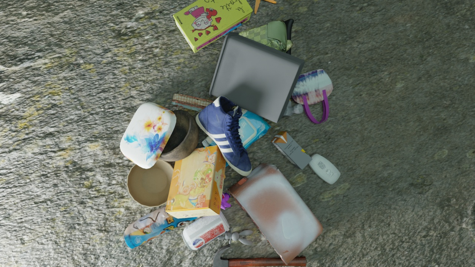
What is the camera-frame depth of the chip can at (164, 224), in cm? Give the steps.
Opposite edges: (130, 248), (195, 217)
Physical size across the line of sight ≈ 22.1 cm
Size in pixels = √((195 − 130)² + (248 − 217)²) = 72 px
Focal length ≈ 340 px
Distance = focal length × physical size ÷ size in pixels = 340 × 22.1 ÷ 72 = 104.4 cm
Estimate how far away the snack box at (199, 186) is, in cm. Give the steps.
Opposite edges: (197, 148), (197, 217)
Physical size across the line of sight ≈ 20.2 cm
Size in pixels = 217 − 148 = 69 px
Distance = focal length × physical size ÷ size in pixels = 340 × 20.2 ÷ 69 = 99.5 cm
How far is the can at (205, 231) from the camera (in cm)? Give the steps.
Opposite edges: (184, 242), (225, 217)
Physical size across the line of sight ≈ 14.7 cm
Size in pixels = √((225 − 184)² + (242 − 217)²) = 48 px
Distance = focal length × physical size ÷ size in pixels = 340 × 14.7 ÷ 48 = 104.1 cm
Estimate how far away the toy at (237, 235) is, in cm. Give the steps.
Opposite edges: (216, 239), (251, 241)
Physical size across the line of sight ≈ 10.9 cm
Size in pixels = √((251 − 216)² + (241 − 239)²) = 35 px
Distance = focal length × physical size ÷ size in pixels = 340 × 10.9 ÷ 35 = 105.9 cm
